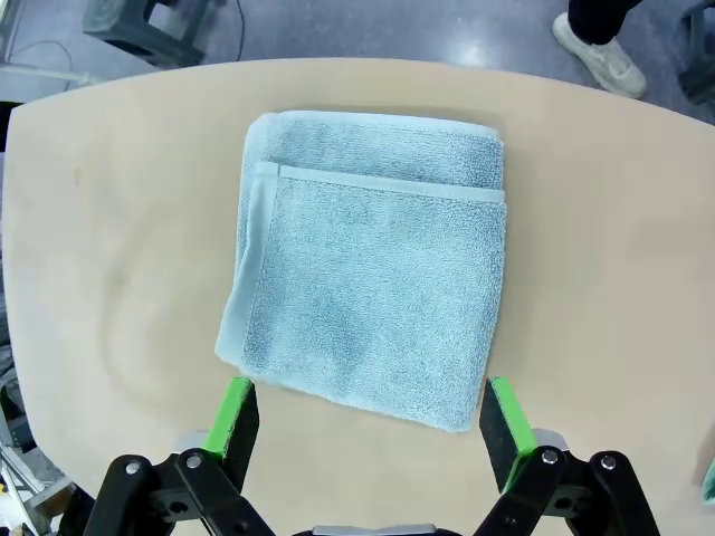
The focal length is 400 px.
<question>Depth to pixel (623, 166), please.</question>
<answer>8.0 inches, roughly.</answer>
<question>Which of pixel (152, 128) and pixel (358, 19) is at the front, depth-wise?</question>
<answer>Should be pixel (152, 128).</answer>
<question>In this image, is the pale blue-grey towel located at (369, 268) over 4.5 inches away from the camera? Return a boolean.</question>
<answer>true</answer>
